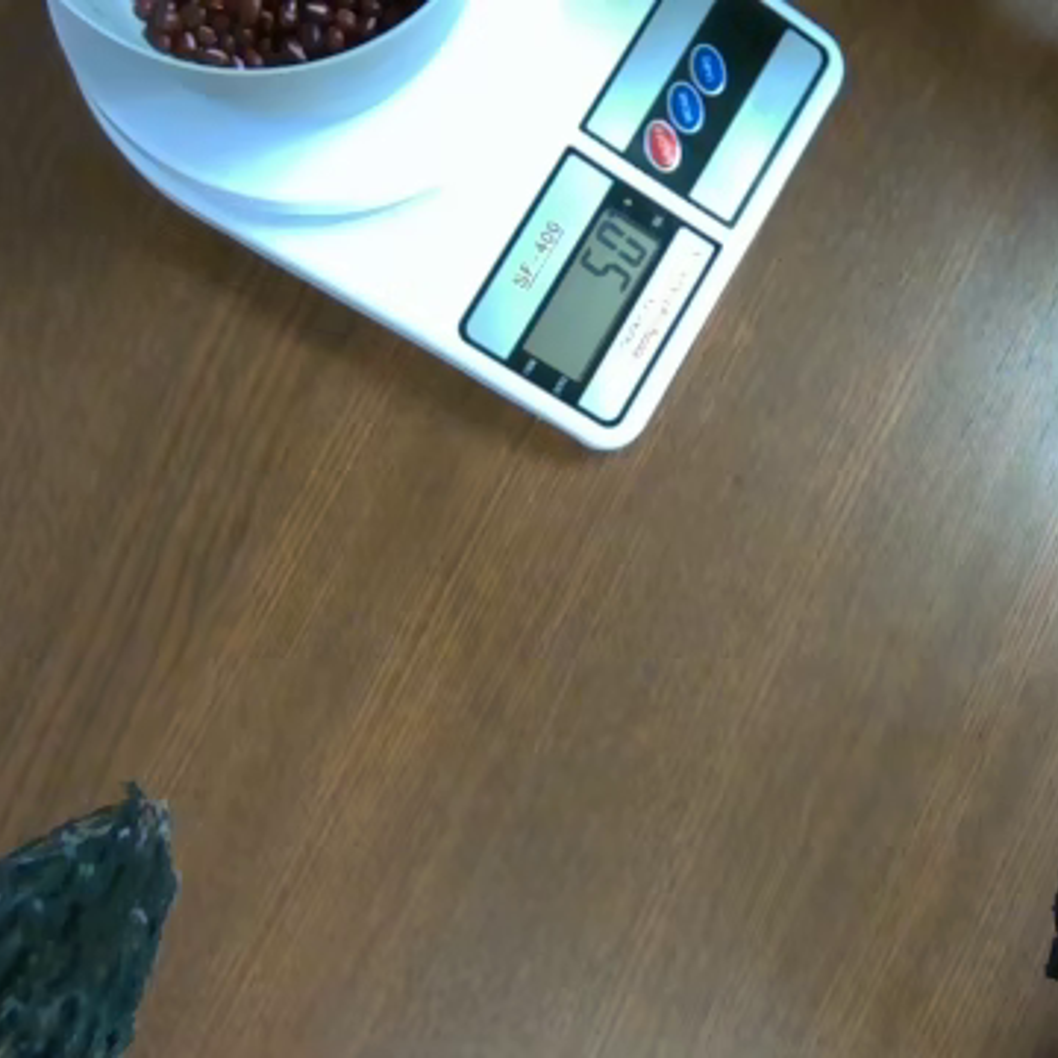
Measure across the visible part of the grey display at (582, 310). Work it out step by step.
Actual size ≈ 5.0 cm
Edge pixels: (551, 365), (632, 225)
Size in pixels = √((632 − 551)² + (365 − 225)²) = 162 px
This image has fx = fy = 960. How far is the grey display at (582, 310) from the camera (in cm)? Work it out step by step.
Distance from the camera = focal length × actual size / size in pixels = 960 × 5.0 / 162 = 29.6 cm
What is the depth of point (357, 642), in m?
0.293
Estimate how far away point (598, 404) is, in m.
0.287
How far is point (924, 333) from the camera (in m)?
0.314
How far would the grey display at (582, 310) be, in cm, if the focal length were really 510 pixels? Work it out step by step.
Distance from the camera = focal length × actual size / size in pixels = 510 × 5.0 / 162 = 15.7 cm
